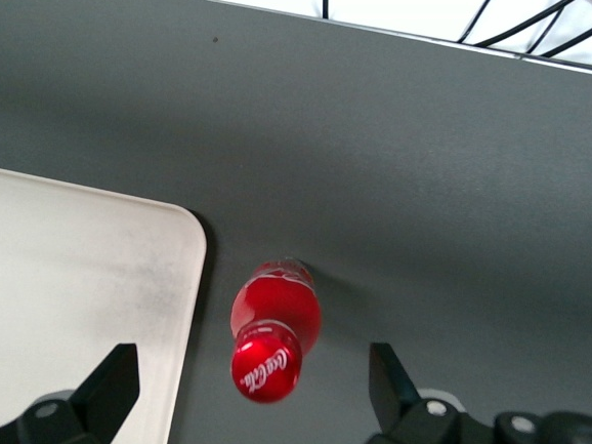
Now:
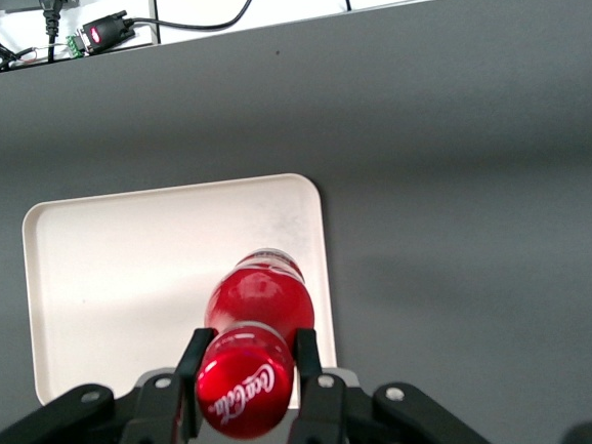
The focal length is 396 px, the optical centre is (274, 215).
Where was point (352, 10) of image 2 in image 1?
[329, 20]
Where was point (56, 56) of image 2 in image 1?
out of view
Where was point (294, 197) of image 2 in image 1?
[176, 237]
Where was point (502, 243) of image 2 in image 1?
[416, 378]
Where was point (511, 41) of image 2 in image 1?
[508, 129]
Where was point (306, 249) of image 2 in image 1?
[171, 310]
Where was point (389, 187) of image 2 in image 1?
[302, 263]
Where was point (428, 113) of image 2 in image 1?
[380, 185]
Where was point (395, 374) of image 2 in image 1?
out of view
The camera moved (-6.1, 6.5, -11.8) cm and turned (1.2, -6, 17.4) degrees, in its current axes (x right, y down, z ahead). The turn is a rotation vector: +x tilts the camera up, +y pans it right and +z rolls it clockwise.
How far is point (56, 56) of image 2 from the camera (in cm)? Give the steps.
Match in image 1: out of view, so can't triangulate
Depth by eye ≈ 50.6 cm
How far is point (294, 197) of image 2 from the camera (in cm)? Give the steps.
Match in image 1: (176, 237)
Lens distortion: small
Corrected for the turn = (176, 237) rotated by (-1.2, 6, -17.4) degrees = (230, 266)
Shift in y = 266 - 197 = 69 px
Pixels from centre = 266 - 215 = 51 px
Depth = (focal length * move down - pixels from centre * move ahead) / shift = (396 * 6.5 - 51 * (-11.8)) / 69 = (2574 - (-601.8)) / 69 = 3175.8 / 69 = 46.0 cm
